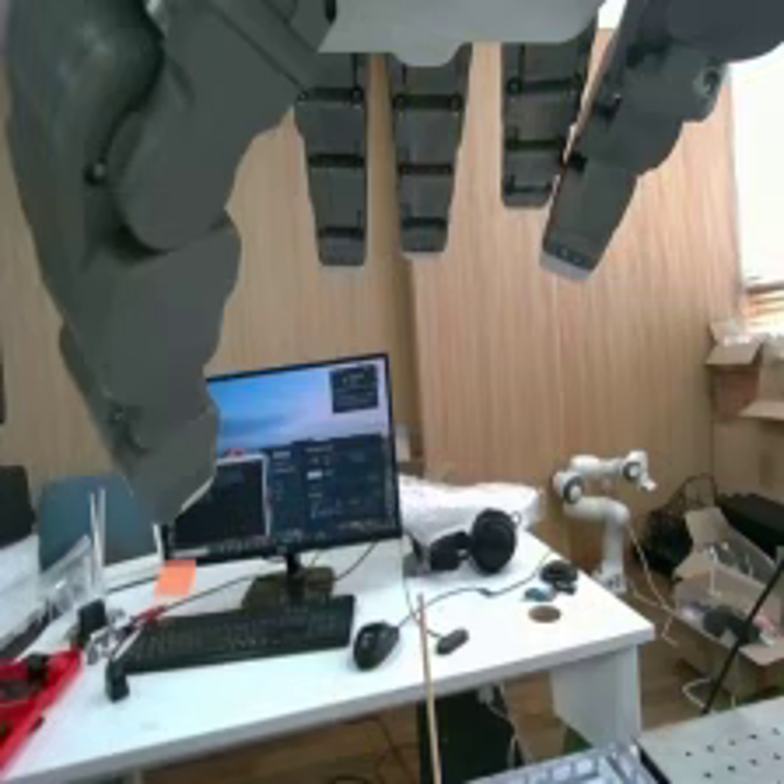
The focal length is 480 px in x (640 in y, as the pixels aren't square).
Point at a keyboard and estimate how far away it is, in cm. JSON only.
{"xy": [215, 638], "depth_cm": 92.3}
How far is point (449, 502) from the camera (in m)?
1.185
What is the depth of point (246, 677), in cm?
82.5
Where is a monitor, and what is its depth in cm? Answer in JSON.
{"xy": [306, 453], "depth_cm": 111.2}
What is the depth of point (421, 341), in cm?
266.5
